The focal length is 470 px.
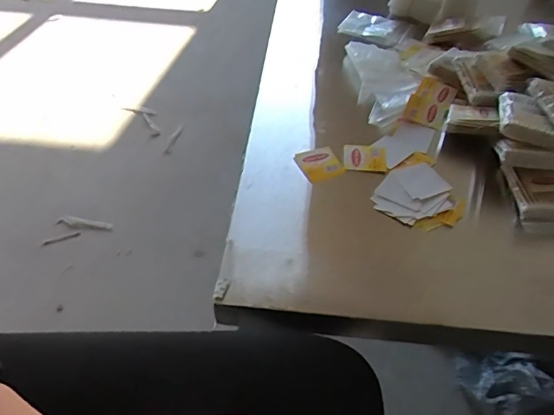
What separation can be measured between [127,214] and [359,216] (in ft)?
2.430

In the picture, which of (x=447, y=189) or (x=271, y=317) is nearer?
(x=271, y=317)

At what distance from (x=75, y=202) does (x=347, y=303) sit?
0.894 metres

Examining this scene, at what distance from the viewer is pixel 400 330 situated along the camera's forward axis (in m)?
0.366

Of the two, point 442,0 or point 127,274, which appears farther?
point 127,274

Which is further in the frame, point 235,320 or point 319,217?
point 319,217

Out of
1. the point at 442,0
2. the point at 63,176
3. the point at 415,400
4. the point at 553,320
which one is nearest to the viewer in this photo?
the point at 553,320

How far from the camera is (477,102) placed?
0.527 meters

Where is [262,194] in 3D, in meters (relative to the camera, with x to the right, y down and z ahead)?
(-0.014, -0.013, 0.454)

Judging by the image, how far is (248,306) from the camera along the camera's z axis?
0.367m

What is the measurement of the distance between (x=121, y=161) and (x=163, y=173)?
132mm

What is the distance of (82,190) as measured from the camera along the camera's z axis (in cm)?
112.4

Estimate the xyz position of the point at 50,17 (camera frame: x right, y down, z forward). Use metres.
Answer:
(-0.773, -0.649, 1.599)

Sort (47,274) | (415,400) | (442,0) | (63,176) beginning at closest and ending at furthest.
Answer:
1. (442,0)
2. (415,400)
3. (47,274)
4. (63,176)

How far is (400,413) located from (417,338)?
46.0cm

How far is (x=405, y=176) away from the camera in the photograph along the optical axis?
1.521 ft

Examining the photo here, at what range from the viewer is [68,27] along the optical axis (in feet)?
5.238

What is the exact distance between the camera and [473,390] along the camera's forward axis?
2.583ft

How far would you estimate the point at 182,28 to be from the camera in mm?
1554

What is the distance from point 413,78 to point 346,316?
354 millimetres

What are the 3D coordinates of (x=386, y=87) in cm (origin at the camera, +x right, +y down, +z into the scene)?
(13.1, -14.5, 56.4)

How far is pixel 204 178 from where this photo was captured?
43.46 inches

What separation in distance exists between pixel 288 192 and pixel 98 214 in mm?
727
